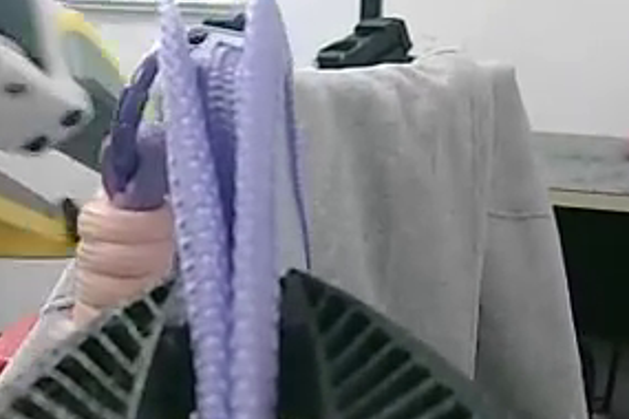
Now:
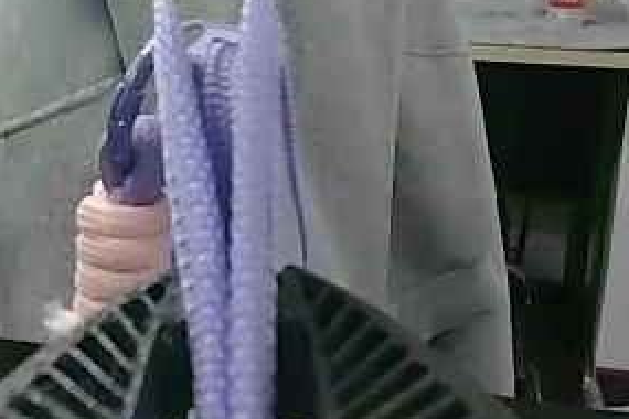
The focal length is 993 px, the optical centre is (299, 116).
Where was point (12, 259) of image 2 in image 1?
hidden
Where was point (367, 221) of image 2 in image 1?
hidden
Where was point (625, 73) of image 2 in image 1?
out of view
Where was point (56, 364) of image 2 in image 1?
on the gripper
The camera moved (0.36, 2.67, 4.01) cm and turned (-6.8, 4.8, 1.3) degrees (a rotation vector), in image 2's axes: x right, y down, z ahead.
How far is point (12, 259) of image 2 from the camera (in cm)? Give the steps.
Same point in image 1: hidden, so can't triangulate
Estimated depth ≈ 50.5 cm
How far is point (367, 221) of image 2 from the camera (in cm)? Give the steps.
Same point in image 1: hidden, so can't triangulate
Estimated depth ≈ 60.9 cm
